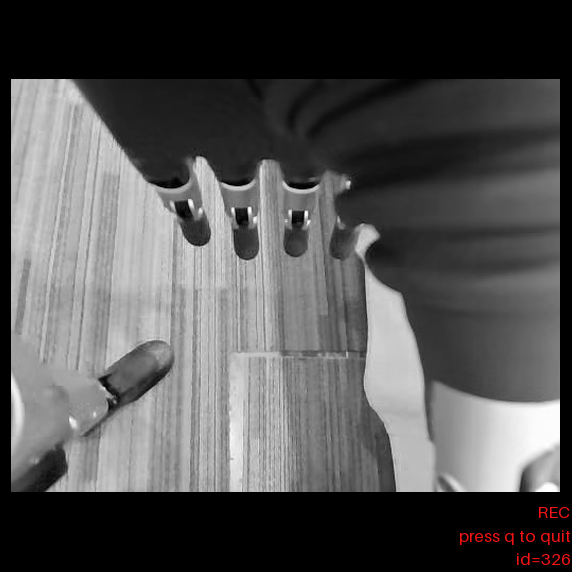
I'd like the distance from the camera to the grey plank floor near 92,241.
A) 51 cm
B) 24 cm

A

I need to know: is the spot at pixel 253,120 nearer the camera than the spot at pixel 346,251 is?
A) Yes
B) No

A

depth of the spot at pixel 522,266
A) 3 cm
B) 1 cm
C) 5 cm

C

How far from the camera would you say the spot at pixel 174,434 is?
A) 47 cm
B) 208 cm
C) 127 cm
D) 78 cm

A

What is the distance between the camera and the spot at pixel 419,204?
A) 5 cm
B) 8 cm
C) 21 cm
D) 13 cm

A

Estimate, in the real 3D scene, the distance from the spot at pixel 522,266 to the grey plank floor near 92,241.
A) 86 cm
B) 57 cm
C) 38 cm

B

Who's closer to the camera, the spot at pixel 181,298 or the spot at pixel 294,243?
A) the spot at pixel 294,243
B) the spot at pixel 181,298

A

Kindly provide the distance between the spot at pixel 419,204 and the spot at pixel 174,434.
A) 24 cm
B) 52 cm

B

